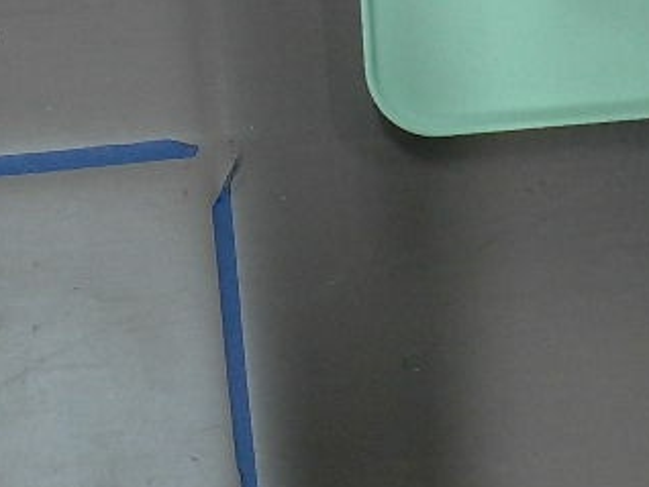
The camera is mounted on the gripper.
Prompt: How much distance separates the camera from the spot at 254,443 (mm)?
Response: 495 mm or so.

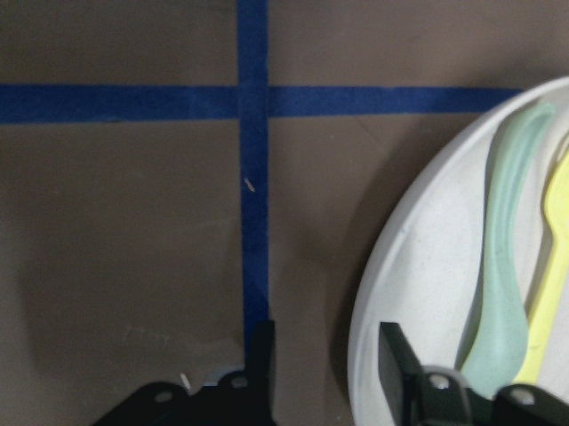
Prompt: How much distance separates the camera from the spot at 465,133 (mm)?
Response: 169 mm or so.

